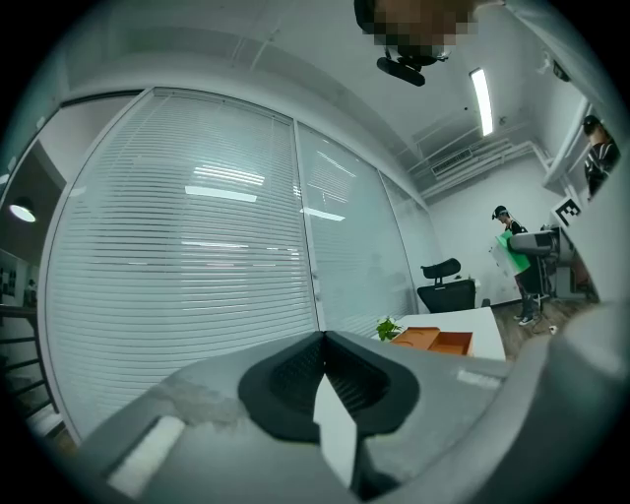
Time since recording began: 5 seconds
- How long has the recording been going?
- The recording has been going for 5 seconds.
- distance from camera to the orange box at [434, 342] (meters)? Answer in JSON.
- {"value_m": 0.373}
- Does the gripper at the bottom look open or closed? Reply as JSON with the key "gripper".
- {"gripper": "closed"}
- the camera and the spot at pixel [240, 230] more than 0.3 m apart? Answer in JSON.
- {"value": true}
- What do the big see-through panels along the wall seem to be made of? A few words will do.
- Glass, in pale frames
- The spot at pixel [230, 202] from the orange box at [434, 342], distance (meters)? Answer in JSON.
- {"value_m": 0.914}
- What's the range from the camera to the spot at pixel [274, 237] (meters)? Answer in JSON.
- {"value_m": 0.605}
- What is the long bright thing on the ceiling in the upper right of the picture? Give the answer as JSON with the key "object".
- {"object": "ceiling light"}
